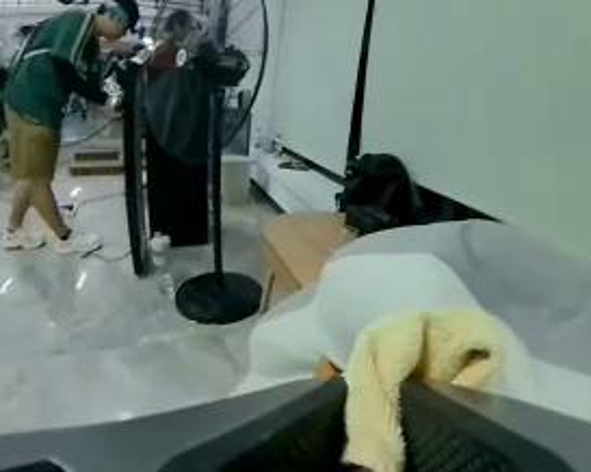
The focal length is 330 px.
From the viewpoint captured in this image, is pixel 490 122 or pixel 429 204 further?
pixel 429 204

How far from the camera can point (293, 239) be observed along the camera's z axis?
1.192 m

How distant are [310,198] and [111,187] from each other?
200.4 cm

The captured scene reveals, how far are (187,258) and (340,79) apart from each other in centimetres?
145.9

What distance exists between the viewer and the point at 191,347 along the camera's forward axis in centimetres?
128.2

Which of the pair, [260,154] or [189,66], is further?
[260,154]

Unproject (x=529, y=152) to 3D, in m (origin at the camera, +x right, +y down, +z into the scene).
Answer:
(0.735, -0.269, 0.846)

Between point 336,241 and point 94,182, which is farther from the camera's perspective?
point 94,182

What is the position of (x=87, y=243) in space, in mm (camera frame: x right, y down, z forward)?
(-1262, 54, 1926)

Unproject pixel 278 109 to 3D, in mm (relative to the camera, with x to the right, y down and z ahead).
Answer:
(-198, -1215, 3081)

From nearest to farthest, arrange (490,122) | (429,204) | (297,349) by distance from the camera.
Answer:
(297,349) < (490,122) < (429,204)

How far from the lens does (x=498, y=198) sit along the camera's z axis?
0.985 m

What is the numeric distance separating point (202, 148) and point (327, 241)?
2.072 ft

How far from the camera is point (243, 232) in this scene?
2.357m

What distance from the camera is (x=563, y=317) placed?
0.231m

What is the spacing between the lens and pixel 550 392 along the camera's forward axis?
0.185m

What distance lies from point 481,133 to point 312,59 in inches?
68.34

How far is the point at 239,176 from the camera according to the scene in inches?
113.30

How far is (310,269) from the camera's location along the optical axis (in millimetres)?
996

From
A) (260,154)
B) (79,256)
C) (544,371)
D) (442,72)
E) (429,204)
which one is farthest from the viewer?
(260,154)

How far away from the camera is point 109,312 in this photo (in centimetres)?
142.1

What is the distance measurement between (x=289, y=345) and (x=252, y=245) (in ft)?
5.485

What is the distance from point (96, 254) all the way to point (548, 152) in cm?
223.3
